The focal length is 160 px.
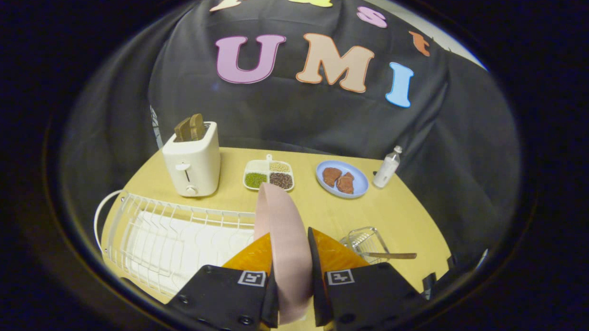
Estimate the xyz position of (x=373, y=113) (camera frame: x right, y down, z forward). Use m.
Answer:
(0.432, -0.332, 0.742)

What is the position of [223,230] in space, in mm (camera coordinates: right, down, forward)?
(-168, 173, 306)

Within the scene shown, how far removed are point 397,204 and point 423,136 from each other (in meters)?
0.69

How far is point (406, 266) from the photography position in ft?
0.80

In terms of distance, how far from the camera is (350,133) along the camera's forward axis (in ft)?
2.67

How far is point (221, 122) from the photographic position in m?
0.73

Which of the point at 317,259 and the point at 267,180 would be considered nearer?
the point at 317,259

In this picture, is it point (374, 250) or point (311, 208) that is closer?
point (374, 250)

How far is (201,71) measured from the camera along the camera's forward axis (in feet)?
1.69

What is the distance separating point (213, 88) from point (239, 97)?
0.15 m

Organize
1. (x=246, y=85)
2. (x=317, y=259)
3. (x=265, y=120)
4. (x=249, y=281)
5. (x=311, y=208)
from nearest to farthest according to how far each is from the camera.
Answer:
(x=249, y=281), (x=317, y=259), (x=311, y=208), (x=246, y=85), (x=265, y=120)

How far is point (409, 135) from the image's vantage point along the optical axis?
2.616 feet

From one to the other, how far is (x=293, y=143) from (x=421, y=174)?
93.0 centimetres

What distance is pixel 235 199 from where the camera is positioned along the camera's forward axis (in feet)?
1.36

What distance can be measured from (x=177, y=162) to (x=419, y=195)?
131.0cm

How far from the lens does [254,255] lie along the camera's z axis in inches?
3.36

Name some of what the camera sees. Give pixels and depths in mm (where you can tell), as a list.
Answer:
- toaster [194,163]: 320 mm
- pale pink round plate [285,240]
- wooden table [397,212]: 445 mm

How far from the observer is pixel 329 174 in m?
0.58
